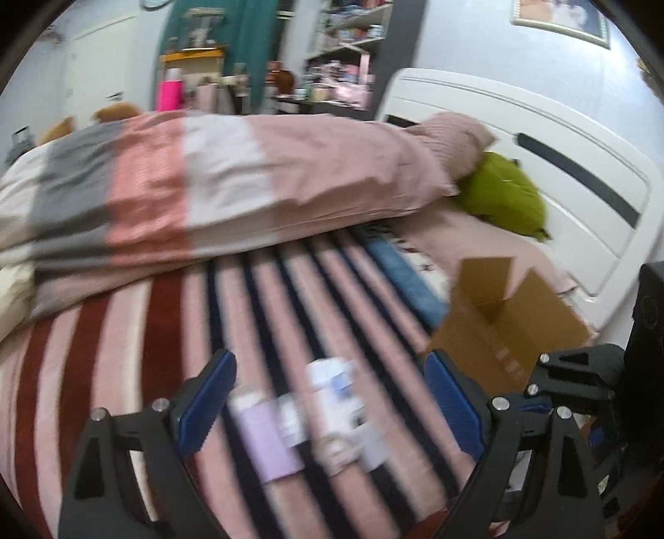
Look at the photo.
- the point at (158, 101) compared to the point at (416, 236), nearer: the point at (416, 236)
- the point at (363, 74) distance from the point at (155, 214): 170.9 cm
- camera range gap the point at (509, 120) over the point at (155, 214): 26.0 cm
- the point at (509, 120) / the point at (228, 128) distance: 93.1 cm
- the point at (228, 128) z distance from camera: 46.4 cm
